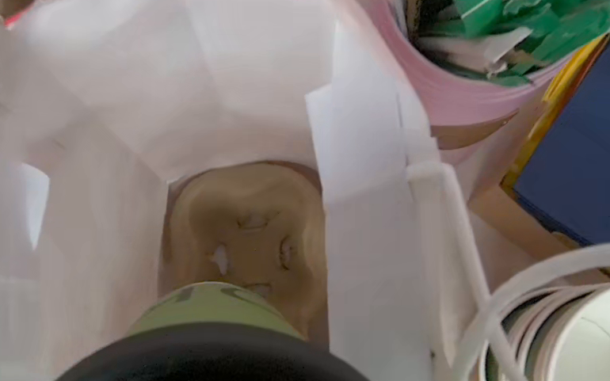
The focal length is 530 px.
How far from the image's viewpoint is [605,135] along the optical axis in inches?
14.83

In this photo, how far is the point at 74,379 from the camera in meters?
0.079

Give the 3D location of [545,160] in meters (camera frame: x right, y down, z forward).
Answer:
(0.146, -0.014, 0.369)

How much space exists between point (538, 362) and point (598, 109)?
0.201 meters

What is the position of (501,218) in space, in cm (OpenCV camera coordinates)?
(12.9, 2.0, 38.8)

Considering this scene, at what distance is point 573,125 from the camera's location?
0.380 meters

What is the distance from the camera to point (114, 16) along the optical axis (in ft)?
0.616

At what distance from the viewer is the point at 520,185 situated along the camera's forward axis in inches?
14.13

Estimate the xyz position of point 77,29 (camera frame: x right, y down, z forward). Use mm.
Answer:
(-81, -52, 186)

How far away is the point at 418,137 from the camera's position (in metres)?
0.171

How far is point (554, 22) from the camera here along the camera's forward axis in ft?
0.695

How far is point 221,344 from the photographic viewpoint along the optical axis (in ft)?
0.274

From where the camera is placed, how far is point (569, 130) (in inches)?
14.91
